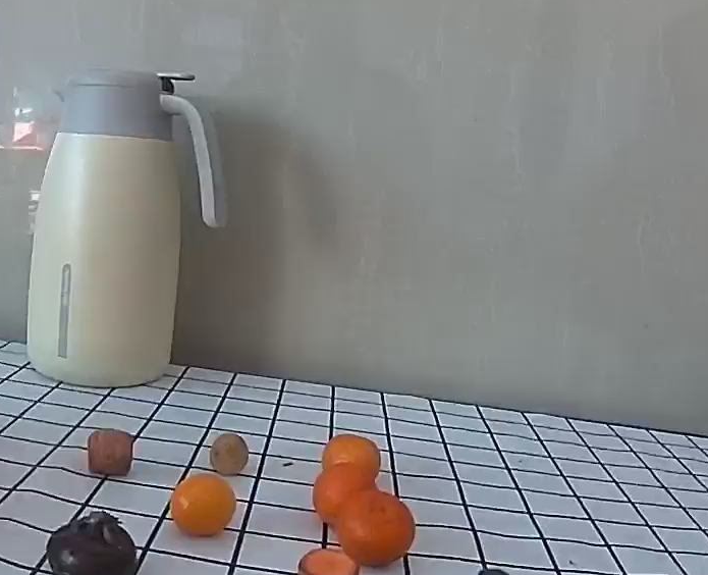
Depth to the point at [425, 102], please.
It's about 733 mm away.
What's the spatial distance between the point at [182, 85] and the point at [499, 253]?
I get 351 mm.
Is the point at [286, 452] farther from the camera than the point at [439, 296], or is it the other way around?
I think the point at [439, 296].
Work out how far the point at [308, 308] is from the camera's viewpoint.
Close to 754 mm.
